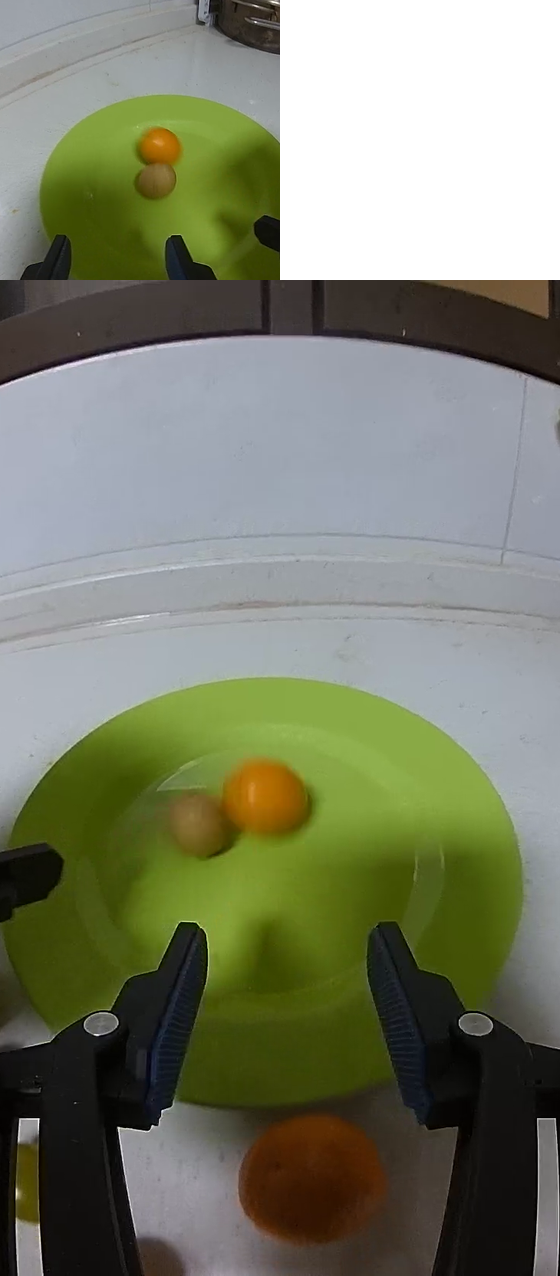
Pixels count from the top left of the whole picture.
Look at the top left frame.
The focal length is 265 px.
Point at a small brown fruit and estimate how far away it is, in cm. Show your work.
Position in the image: (156, 180)
Endpoints: (134, 181), (176, 181)
Size in pixels = 176 - 134 = 42 px
Actual size: about 3.4 cm
Distance from the camera = focal length * actual size / size in pixels = 265 * 3.4 / 42 = 21.5 cm
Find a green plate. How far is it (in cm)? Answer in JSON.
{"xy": [229, 226], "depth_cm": 18.6}
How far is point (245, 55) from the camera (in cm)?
39.1
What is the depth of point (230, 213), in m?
0.194
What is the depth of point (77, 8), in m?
0.340
